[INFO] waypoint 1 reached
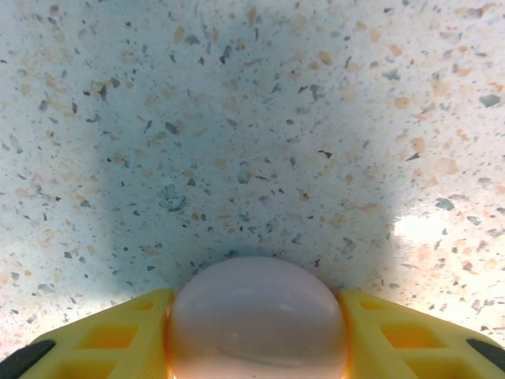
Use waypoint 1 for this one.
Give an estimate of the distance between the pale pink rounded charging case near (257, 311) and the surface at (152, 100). around 2.3 inches
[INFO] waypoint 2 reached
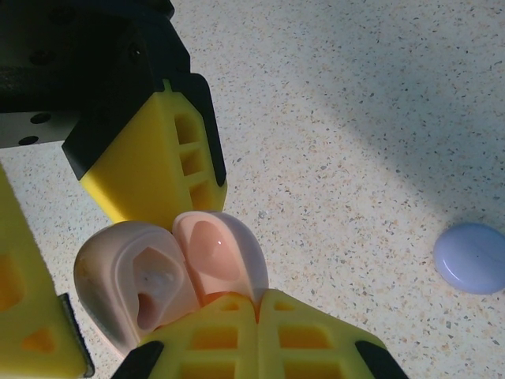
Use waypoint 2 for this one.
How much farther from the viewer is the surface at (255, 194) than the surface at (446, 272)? around 3.3 inches
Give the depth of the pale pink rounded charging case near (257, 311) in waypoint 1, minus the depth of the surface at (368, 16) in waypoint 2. -9.6 inches
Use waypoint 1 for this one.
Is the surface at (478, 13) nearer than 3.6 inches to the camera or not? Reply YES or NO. YES
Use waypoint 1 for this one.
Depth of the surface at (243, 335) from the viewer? around 2.9 inches
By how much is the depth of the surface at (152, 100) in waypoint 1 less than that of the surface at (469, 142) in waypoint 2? 6.9 inches
